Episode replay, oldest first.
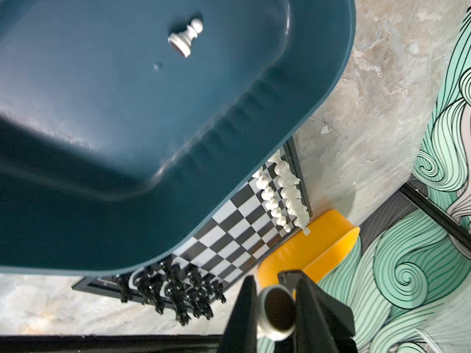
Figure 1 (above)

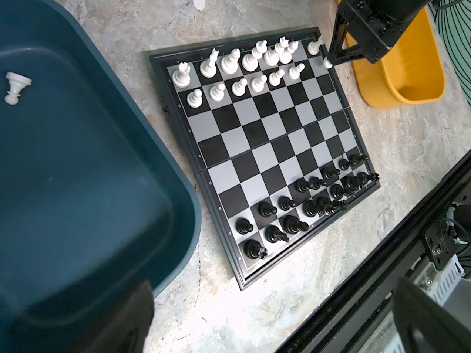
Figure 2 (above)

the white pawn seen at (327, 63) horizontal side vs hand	right
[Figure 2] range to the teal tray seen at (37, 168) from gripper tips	24.1 cm
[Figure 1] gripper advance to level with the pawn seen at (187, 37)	12.5 cm
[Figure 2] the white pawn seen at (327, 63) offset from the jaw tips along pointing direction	31.0 cm
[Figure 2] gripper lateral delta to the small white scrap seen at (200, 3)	left by 8.8 cm
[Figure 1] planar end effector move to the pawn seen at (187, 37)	left by 5.6 cm, up by 7.3 cm
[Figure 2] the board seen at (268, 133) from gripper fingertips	22.4 cm
